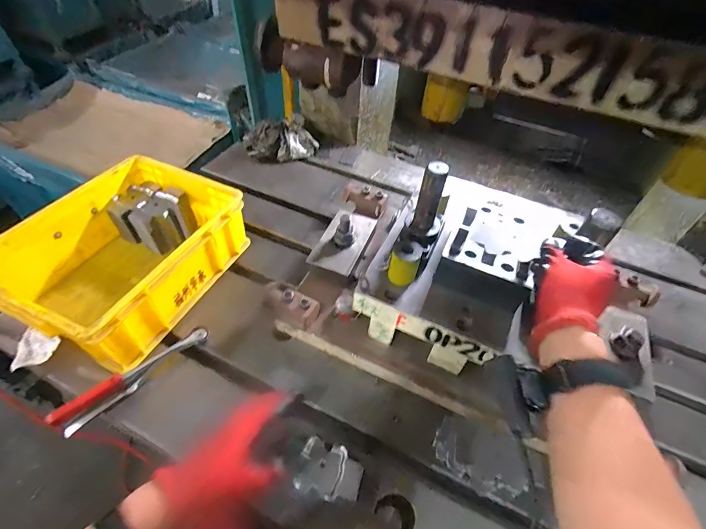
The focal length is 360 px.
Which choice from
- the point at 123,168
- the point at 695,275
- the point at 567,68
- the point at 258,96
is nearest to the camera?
the point at 567,68

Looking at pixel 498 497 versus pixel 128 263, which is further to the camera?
pixel 128 263

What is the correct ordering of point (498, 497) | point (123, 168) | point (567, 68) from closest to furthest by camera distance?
point (567, 68) → point (498, 497) → point (123, 168)

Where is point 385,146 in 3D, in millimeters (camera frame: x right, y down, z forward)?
(126, -453, 1383)

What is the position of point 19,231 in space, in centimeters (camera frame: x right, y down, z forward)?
(-57.1, -5.7, 61.8)

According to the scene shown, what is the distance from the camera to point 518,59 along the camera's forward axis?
0.831 ft

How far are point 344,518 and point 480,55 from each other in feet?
1.687

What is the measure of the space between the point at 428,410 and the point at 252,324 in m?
0.318

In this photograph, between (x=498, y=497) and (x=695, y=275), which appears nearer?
(x=498, y=497)

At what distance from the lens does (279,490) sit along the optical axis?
458 mm

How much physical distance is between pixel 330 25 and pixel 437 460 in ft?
1.700

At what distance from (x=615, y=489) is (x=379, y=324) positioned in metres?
0.340

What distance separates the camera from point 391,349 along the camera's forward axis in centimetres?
57.4

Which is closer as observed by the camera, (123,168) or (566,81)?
(566,81)

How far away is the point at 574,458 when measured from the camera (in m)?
0.273

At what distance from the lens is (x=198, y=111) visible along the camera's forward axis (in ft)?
8.045

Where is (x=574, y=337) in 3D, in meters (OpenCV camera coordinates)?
(0.203, 0.067, 0.331)

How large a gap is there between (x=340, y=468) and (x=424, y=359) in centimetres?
19.6

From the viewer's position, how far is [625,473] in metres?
0.250

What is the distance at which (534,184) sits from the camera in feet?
4.936

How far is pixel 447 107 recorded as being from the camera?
0.341 metres

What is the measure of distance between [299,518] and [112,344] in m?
0.370

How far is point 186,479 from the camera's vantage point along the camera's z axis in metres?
0.374
